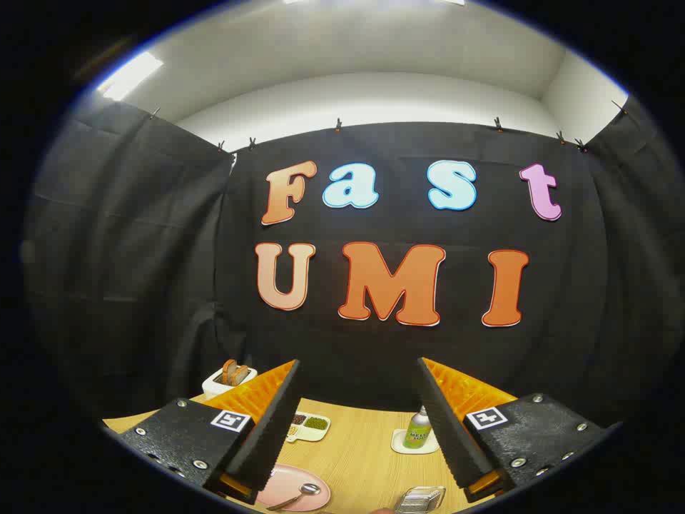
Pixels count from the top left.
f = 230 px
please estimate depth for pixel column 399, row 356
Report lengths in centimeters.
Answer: About 73.3 centimeters.
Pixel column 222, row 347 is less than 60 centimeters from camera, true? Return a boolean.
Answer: False
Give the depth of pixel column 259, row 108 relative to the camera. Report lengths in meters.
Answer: About 1.218 meters.
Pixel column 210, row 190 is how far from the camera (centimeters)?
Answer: About 99.3 centimeters.
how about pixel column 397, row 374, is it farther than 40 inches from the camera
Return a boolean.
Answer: False
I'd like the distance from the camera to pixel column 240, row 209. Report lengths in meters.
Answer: About 1.049 meters.
